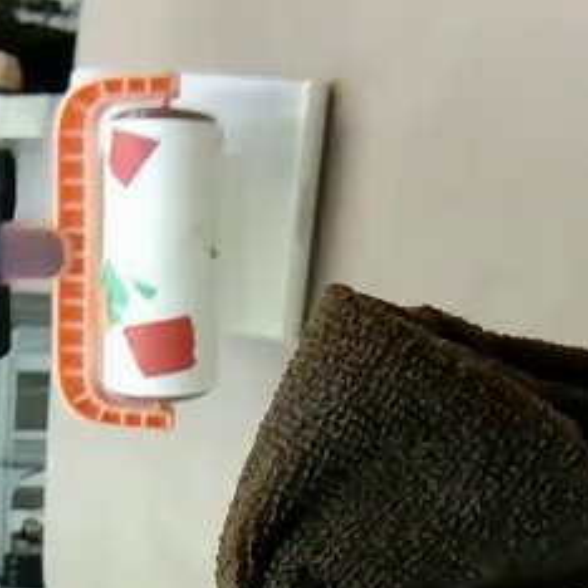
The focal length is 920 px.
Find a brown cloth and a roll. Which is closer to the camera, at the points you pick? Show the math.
Brown cloth: at (451, 478), depth ≈ 12.1 cm
Roll: at (159, 152), depth ≈ 31.9 cm
Depths: 12.1 < 31.9
Answer: brown cloth
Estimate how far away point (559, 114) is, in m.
0.241
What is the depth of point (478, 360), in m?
0.123
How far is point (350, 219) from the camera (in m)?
0.349
